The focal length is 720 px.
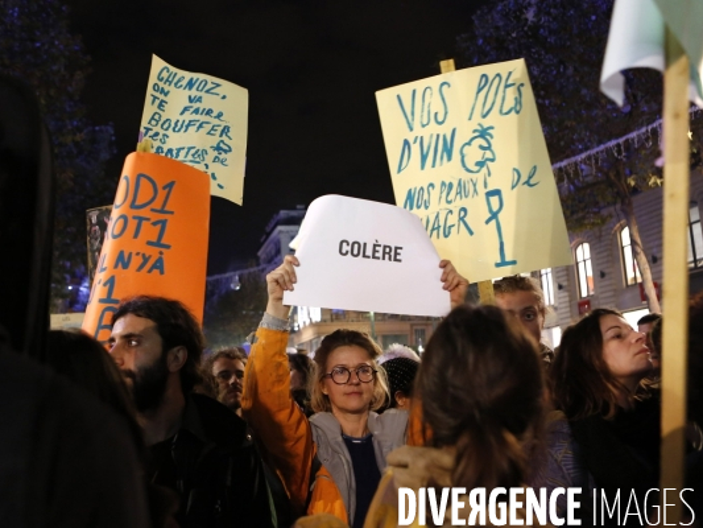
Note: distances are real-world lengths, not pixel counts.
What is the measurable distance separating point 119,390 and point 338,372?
167 cm

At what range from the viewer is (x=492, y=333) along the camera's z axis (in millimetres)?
1931

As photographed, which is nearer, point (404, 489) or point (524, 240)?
point (404, 489)

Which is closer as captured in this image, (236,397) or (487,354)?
(487,354)

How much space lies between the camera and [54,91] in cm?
1521

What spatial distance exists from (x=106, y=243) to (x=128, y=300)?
2.03 feet

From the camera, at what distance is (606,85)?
2.03 metres

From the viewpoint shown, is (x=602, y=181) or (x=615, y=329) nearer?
(x=615, y=329)

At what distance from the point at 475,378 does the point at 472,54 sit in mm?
17032

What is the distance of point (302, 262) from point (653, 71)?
14328 mm

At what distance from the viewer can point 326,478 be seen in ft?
10.3

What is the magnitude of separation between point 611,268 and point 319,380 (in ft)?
89.1

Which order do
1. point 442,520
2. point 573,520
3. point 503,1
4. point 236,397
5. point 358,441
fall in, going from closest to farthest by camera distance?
point 442,520
point 573,520
point 358,441
point 236,397
point 503,1

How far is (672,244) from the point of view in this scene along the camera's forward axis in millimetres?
1739

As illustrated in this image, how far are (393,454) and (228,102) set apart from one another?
4917 millimetres

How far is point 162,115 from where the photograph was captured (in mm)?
5980

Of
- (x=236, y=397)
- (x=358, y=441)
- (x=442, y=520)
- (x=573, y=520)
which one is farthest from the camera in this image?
(x=236, y=397)

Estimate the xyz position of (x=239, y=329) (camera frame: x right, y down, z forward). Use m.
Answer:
(-9.28, 5.40, 59.80)

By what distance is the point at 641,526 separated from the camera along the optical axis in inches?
111

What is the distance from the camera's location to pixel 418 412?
2.03 metres

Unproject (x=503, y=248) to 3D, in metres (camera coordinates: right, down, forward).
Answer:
(0.80, -0.08, 3.84)

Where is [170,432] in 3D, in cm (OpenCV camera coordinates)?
(-77, 72, 308)

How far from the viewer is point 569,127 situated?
1728 cm
